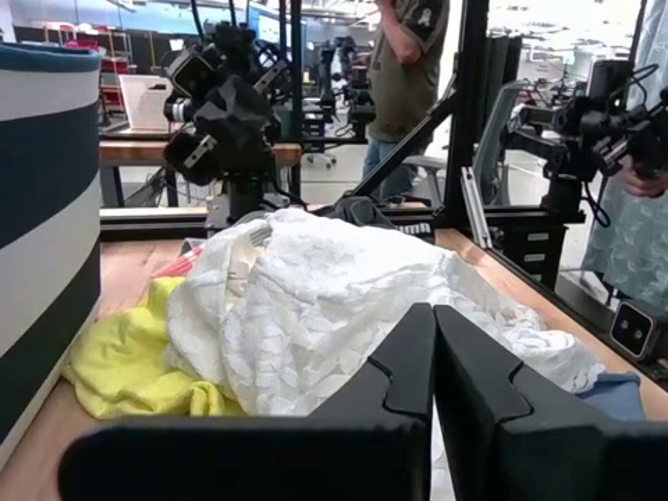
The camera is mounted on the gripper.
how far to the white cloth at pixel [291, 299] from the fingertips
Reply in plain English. About 24 cm from the white cloth at pixel [291, 299].
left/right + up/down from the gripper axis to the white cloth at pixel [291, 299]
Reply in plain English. The sideways and vertical offset from the gripper's axis to the white cloth at pixel [291, 299] is 9 cm to the left and 9 cm down.
